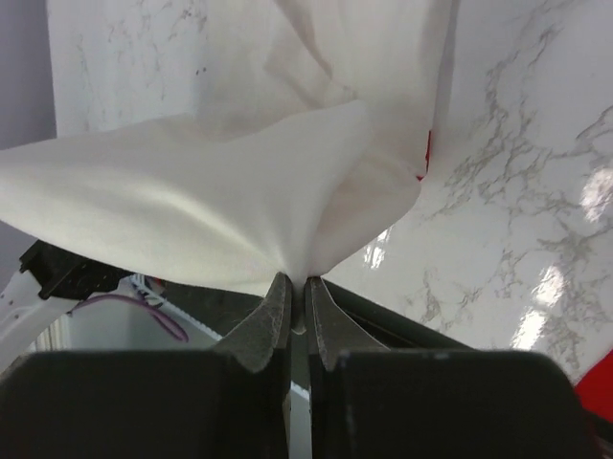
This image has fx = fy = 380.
Camera-to-point at <422, 89> range?
A: 0.179m B: 0.301m C: 0.063m D: 0.106m
B
Depth check: which is nearer the camera, the point at <593, 189> or the point at <125, 76>?
A: the point at <125, 76> B: the point at <593, 189>
B
Estimate the distance between the camera and the point at <446, 263>.
A: 0.643m B: 0.328m
B
Is it the case that the point at <534, 49> is closer to the camera than the point at <82, 216>?
A: No B: Yes
A
